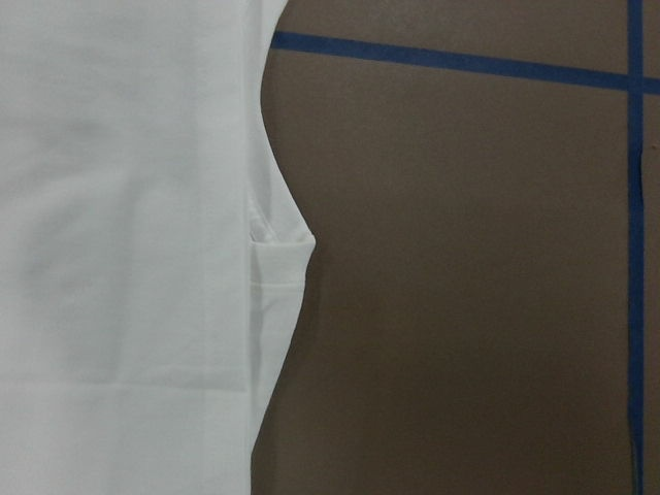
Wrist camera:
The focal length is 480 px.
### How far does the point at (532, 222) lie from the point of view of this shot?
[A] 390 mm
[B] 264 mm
B

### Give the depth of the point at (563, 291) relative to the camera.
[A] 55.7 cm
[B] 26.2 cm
B

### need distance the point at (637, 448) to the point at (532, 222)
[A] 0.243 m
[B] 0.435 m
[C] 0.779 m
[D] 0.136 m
D

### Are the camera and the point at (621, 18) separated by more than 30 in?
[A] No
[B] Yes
A

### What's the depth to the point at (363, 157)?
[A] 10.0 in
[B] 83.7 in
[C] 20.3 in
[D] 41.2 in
A

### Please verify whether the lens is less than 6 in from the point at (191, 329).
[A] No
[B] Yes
A

